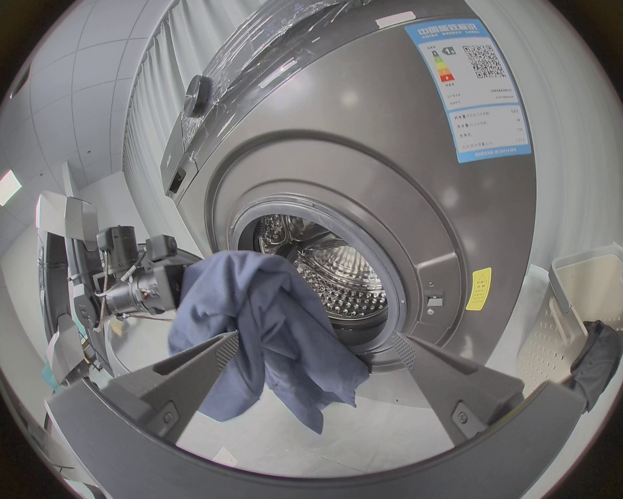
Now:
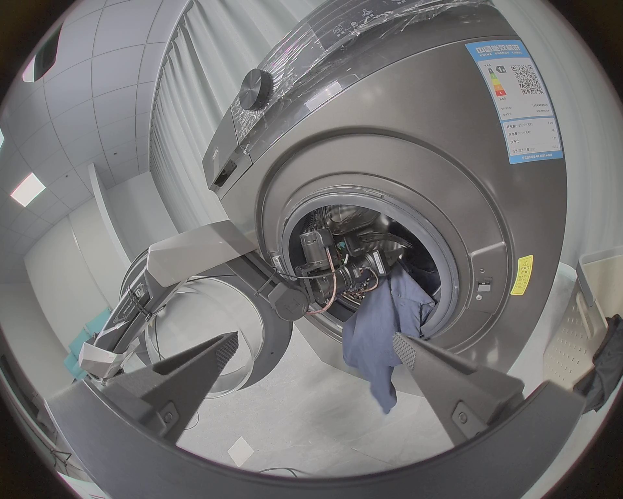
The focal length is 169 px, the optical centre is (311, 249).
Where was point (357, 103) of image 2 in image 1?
[284, 105]
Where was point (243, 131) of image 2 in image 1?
[188, 138]
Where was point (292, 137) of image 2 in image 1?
[229, 144]
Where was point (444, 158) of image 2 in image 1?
[377, 160]
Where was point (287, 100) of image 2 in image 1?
[222, 106]
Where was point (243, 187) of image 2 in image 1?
[193, 194]
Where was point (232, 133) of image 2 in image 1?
[181, 139]
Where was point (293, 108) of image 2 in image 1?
[228, 114]
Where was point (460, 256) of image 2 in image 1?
[405, 268]
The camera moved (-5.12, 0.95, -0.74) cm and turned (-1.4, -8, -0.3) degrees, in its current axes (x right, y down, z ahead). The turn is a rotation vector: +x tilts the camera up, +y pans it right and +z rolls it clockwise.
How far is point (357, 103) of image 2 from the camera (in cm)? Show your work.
Match in image 1: (284, 105)
Lens distortion: too large to triangulate
Depth ≈ 13.0 cm
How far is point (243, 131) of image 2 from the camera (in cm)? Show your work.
Match in image 1: (188, 138)
Lens distortion: too large to triangulate
Depth ≈ 21.9 cm
